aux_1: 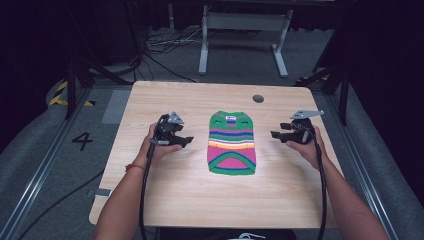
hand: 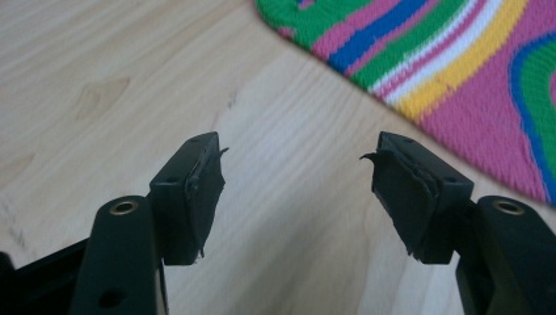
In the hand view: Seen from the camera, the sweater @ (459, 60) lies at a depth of 19 cm.
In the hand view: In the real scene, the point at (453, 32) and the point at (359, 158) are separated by 13 cm, point to point.
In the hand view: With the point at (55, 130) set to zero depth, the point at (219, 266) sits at -3 cm.
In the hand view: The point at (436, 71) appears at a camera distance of 18 cm.
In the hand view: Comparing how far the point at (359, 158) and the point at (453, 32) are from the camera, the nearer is the point at (359, 158).
